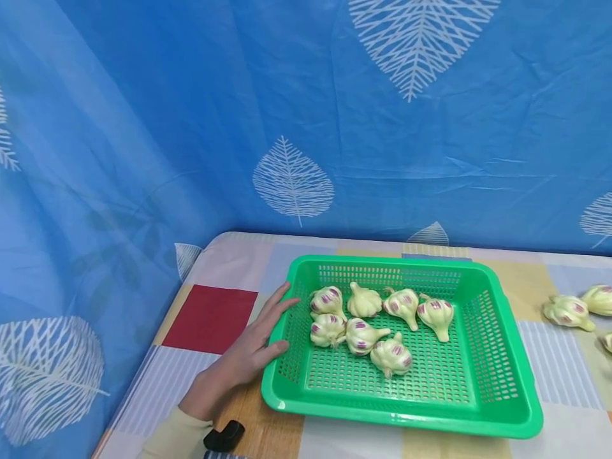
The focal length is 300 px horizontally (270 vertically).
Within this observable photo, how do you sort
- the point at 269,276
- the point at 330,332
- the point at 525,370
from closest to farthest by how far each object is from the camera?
the point at 525,370 → the point at 330,332 → the point at 269,276

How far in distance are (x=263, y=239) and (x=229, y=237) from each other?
84 millimetres

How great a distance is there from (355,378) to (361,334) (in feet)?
0.277

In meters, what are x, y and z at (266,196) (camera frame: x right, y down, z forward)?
(-0.083, -0.079, 0.645)

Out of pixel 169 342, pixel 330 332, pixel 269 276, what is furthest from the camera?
pixel 269 276

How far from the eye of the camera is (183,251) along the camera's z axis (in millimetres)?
671

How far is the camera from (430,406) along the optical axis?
1.450ft

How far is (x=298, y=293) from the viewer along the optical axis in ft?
1.734

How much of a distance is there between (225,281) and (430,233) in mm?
466

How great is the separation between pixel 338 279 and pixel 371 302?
0.261ft

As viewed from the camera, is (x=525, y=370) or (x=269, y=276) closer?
(x=525, y=370)

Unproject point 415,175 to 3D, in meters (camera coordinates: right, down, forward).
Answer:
(0.199, -0.109, 0.533)

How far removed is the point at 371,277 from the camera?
55.5cm

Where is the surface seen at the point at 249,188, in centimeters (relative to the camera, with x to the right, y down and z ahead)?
(-12.0, -9.8, 64.3)

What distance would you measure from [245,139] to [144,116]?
15.9 centimetres

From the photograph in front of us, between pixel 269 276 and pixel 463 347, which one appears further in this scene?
pixel 269 276

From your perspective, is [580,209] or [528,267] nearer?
[580,209]

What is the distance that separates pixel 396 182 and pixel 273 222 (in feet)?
0.995

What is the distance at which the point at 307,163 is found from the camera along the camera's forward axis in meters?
0.546

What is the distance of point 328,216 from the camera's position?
0.671 meters

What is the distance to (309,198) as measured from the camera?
0.624 m

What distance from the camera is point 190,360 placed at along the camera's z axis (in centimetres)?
54.0

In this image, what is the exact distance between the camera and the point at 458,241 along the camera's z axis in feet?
2.194
